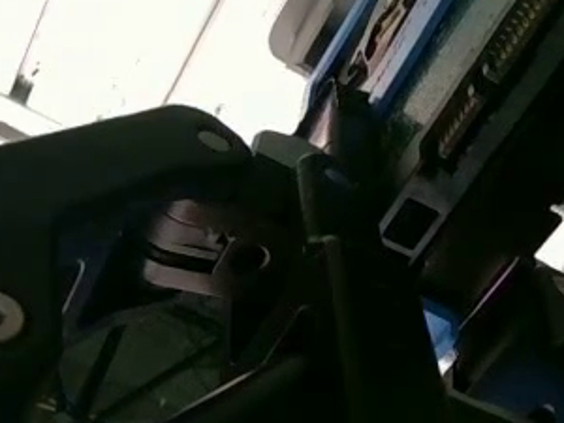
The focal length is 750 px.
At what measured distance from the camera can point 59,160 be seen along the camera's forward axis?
0.094 metres

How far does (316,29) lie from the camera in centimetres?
30.9

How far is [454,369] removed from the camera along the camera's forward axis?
0.124 m

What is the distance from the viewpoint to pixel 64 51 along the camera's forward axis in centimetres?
34.9

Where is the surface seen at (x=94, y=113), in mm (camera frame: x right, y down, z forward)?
(-88, -46, 365)

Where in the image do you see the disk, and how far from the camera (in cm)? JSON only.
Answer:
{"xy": [551, 23], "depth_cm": 10.1}

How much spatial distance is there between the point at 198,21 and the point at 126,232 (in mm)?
248

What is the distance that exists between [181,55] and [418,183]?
0.809 ft

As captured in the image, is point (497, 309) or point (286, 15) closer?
point (497, 309)

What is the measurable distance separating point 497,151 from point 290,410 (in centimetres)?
5.2

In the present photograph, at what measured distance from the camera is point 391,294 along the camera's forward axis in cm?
9.1

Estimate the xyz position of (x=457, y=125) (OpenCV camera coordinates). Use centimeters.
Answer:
(2.7, -1.3, 11.2)

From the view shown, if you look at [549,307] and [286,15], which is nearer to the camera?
[549,307]

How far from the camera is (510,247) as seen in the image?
0.118 metres

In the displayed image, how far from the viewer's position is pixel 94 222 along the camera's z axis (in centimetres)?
9.0

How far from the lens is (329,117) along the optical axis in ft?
0.488

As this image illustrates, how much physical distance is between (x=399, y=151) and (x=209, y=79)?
23.3cm

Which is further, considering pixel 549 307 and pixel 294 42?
pixel 294 42
